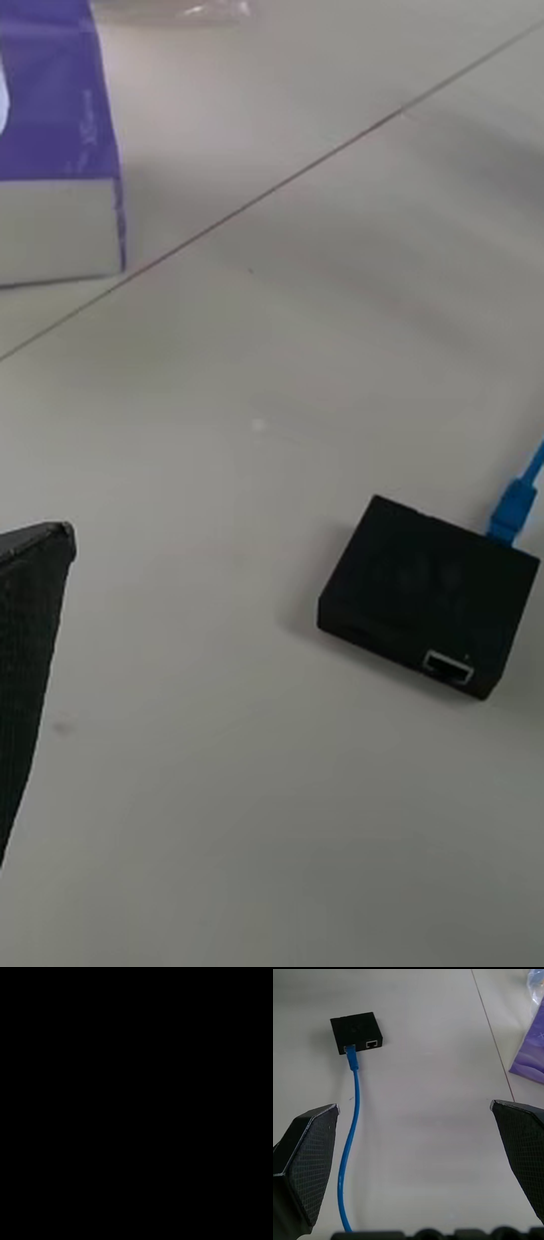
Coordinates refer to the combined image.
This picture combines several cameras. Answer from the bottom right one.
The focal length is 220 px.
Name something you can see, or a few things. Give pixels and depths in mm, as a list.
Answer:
- box (357, 1032): 273 mm

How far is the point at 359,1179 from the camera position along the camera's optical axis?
205mm

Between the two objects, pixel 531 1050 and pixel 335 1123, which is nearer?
pixel 335 1123

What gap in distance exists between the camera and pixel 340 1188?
189 mm

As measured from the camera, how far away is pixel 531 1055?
259 mm

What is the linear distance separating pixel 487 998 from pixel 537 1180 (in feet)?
1.206

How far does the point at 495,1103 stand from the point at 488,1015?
0.297 meters

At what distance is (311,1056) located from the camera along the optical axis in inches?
10.41

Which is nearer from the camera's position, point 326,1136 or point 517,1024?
point 326,1136

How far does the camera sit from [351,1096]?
0.246 metres

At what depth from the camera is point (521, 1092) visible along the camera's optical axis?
288 millimetres

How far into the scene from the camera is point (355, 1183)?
20.2 cm

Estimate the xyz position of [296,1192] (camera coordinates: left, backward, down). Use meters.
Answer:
(0.031, -0.060, 0.025)

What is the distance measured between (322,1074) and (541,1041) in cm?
24.8

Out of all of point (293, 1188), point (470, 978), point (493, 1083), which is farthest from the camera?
point (470, 978)

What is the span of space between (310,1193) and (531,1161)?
0.073 meters

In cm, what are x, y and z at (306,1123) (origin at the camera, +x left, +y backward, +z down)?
(3.4, -7.1, 0.6)

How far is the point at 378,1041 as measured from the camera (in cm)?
28.0
